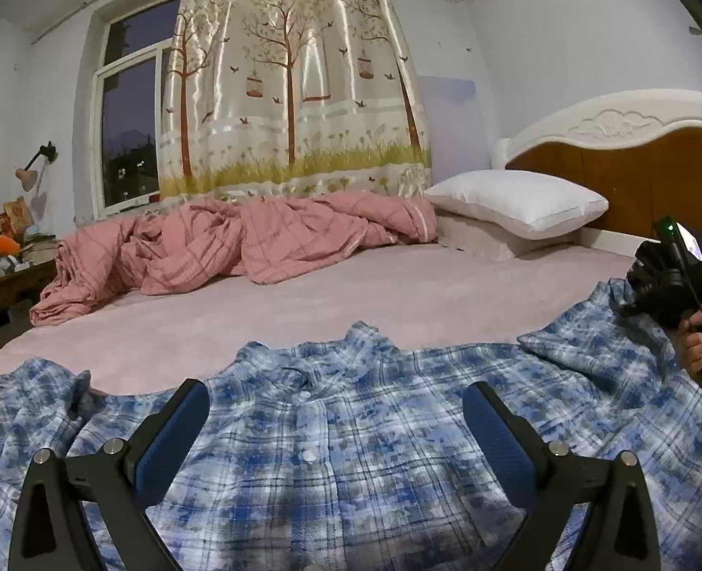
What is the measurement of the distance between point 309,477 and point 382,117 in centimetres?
125.9

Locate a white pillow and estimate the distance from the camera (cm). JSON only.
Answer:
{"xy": [516, 202], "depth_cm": 70.0}

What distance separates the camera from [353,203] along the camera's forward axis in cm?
108.6

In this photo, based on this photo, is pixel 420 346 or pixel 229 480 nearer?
pixel 229 480

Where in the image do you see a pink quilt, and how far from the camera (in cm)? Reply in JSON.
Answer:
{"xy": [238, 246], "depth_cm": 94.0}

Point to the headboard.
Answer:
(630, 163)

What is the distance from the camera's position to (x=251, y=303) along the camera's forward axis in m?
0.65

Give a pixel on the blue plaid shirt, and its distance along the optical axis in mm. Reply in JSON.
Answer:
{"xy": [349, 463], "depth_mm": 192}

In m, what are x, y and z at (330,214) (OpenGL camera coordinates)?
(-0.069, 0.248, -1.032)

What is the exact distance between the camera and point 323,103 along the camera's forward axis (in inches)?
43.44

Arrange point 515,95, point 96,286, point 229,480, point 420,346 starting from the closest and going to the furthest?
point 229,480, point 420,346, point 96,286, point 515,95

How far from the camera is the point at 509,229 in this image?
2.458 ft

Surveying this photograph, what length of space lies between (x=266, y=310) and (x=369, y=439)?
1.388 feet

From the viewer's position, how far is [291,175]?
120.0cm

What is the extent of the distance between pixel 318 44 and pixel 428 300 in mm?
1219

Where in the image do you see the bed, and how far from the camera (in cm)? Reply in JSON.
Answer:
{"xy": [287, 305], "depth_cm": 60.9}

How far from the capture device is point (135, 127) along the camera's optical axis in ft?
3.93

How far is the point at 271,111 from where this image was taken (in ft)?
3.74

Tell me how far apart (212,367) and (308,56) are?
1.31 meters

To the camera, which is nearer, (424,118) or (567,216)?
(567,216)

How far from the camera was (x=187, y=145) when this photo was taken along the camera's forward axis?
1.09m

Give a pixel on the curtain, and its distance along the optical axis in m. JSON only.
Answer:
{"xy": [290, 89], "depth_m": 1.141}

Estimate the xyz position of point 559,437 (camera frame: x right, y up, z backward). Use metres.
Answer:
(0.161, -0.112, -0.167)
